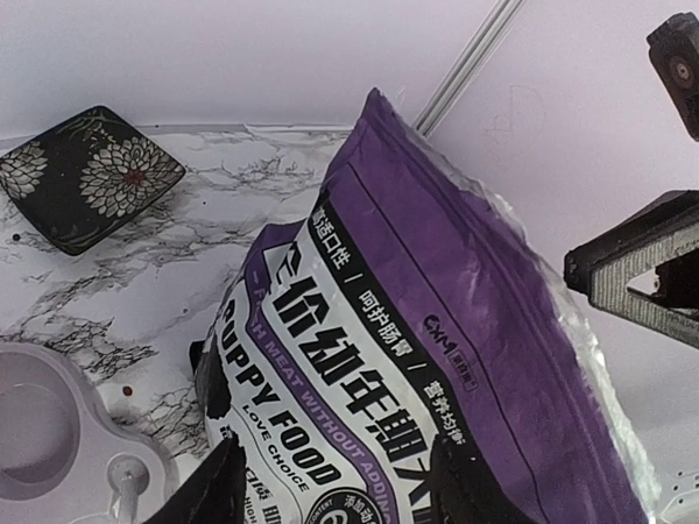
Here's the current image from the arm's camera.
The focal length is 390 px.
Side of the bag seen at (392, 372) with respect to the end effector: left or right? Answer: That's right.
How far forward is the bag seen at (392, 372), measured from the fingertips along where the gripper points? Answer: The bag seen at (392, 372) is 8 cm ahead.
